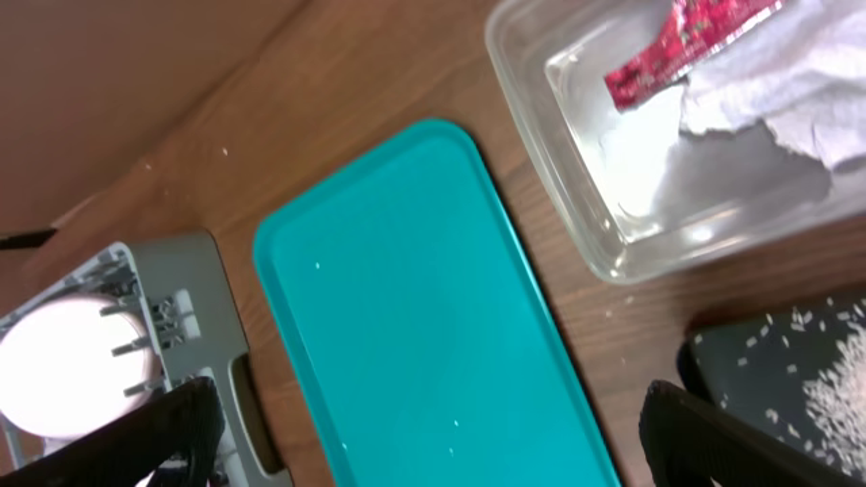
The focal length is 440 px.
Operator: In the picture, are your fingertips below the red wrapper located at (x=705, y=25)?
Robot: Yes.
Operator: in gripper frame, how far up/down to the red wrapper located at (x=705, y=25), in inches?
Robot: Move the gripper 3.2 in up.
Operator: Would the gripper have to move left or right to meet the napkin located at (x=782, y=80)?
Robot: right
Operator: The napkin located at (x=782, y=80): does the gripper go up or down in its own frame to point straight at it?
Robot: Go up.
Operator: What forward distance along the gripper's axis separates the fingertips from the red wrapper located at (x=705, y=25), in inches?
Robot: About 9.1 in, forward only.
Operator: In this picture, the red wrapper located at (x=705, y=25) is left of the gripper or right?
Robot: The answer is right.
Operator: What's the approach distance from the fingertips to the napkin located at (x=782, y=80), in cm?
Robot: 18.8 cm forward.
